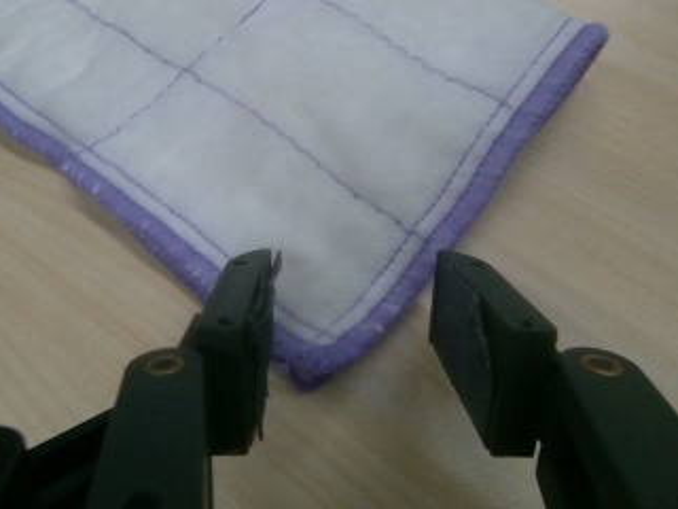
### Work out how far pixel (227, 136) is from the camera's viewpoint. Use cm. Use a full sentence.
The range from the camera to pixel (227, 136) is 13.9 cm.

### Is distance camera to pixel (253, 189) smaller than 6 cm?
no

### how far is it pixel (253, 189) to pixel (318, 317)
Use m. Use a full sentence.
Measured point to point, pixel (253, 189) and pixel (318, 317) are 0.043 m apart.

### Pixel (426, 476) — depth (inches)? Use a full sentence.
The depth of pixel (426, 476) is 4.2 in.

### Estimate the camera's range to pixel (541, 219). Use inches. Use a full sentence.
Relative to the camera, pixel (541, 219) sits at a depth of 5.2 in.

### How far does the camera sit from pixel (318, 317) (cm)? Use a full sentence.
Looking through the camera, pixel (318, 317) is about 11.7 cm away.

